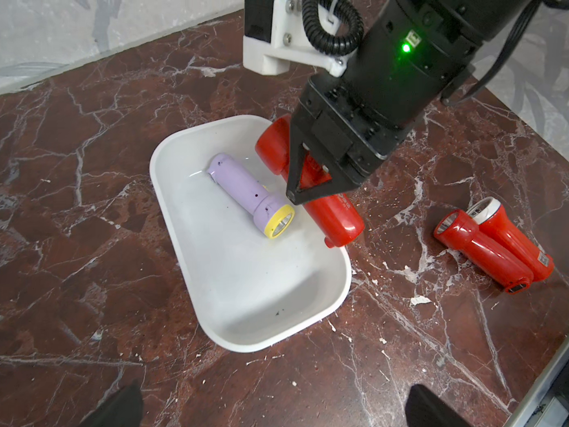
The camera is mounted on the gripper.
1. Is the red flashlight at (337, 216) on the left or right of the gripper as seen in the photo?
Right.
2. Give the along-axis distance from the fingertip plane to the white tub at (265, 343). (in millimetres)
Roughly 123 millimetres.
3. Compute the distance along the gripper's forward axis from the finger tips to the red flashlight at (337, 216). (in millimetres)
Roughly 168 millimetres.
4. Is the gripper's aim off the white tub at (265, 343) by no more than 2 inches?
Nope.
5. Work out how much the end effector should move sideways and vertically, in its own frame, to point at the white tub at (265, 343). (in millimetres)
7 millimetres left and 102 millimetres down.
